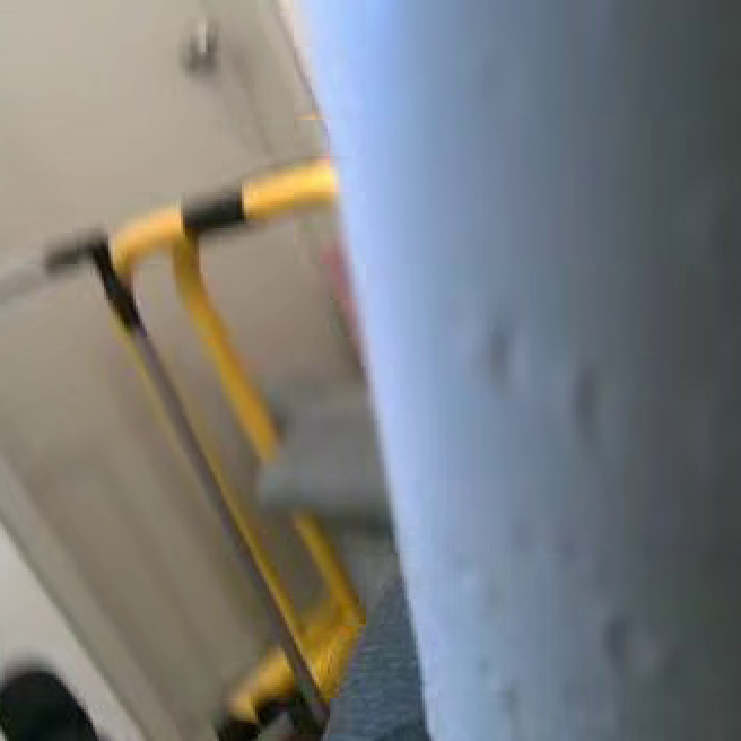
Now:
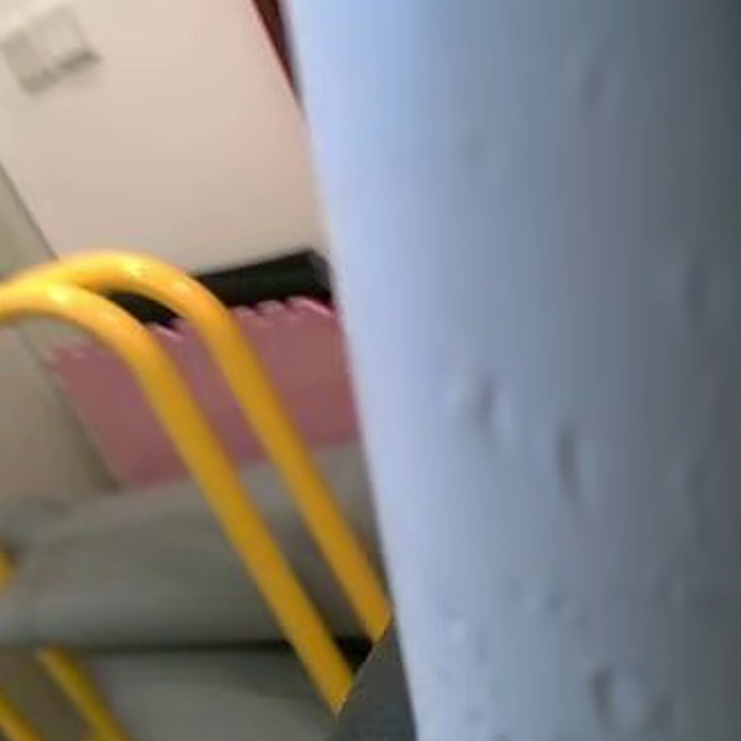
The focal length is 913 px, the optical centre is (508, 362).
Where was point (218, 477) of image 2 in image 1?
hidden
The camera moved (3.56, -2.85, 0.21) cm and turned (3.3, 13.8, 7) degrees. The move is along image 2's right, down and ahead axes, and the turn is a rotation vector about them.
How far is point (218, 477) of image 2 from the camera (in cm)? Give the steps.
Same point in image 1: hidden, so can't triangulate
Depth by eye ≈ 87.8 cm
